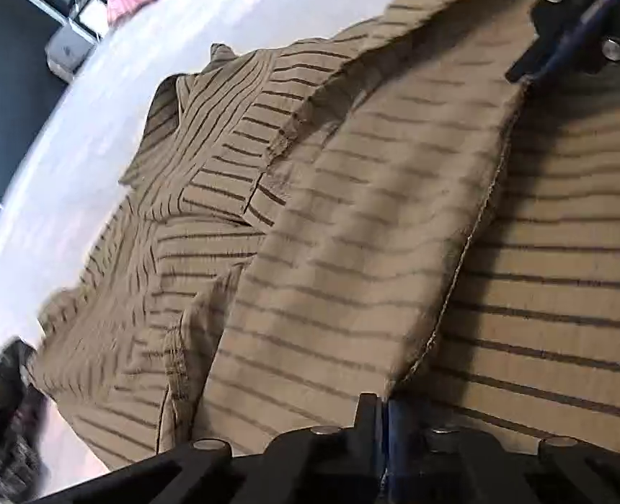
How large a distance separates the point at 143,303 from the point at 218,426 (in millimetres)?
132

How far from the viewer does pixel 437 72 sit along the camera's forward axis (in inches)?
8.22

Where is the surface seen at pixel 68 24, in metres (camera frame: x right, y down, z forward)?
(-0.849, -0.767, 1.584)

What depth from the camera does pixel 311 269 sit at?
0.187 meters

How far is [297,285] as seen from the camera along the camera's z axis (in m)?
0.189

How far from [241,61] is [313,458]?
33.2cm

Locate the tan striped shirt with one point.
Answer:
(585, 243)

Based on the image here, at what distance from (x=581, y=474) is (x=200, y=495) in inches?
2.35

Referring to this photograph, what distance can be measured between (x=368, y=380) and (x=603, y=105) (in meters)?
0.124

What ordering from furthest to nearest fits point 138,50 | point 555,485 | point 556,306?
1. point 138,50
2. point 556,306
3. point 555,485

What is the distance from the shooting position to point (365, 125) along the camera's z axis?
0.221m

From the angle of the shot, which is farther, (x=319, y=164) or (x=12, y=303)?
(x=12, y=303)

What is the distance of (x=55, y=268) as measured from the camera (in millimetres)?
613

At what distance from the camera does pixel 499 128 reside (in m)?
0.170

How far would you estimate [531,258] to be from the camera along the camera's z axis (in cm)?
15.6

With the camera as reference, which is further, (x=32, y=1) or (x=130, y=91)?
(x=32, y=1)

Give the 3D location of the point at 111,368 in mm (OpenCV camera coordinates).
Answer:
(-123, 69, 307)

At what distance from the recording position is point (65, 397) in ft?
1.081

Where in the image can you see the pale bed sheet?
(111,98)
